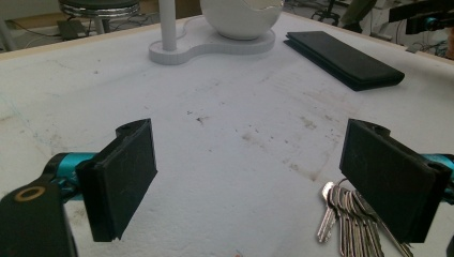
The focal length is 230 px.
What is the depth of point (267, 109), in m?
0.266
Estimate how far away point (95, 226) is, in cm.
7.0
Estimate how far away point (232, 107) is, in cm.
26.0
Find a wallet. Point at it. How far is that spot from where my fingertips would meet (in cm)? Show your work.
Where the fingertips would meet: at (248, 141), depth ~ 11.2 cm
Wallet: at (358, 70), depth ~ 34.2 cm
Forward = object depth - fingertip depth = 34.2 - 11.2 = 23.0 cm
Right of the fingertips ~ 18.5 cm
Down from the fingertips ~ -9.2 cm
Straight-line distance = sqrt(forward**2 + right**2 + down**2) = sqrt(23.0**2 + 18.5**2 + (-9.2)**2) = 30.9 cm
